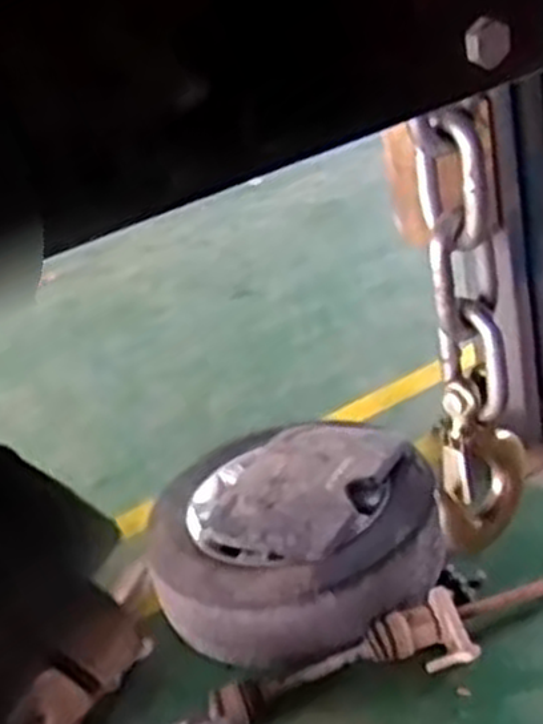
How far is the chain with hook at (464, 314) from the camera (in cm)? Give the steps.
Edge pixels: (453, 106), (486, 546)
Actual size ≈ 23.4 cm
Apparent size = sqrt((486 - 453)^2 + (546 - 106)^2) = 441 px
Focal length ≈ 1020 px
Distance = focal length * actual size / apparent size = 1020 * 23.4 / 441 = 54.1 cm
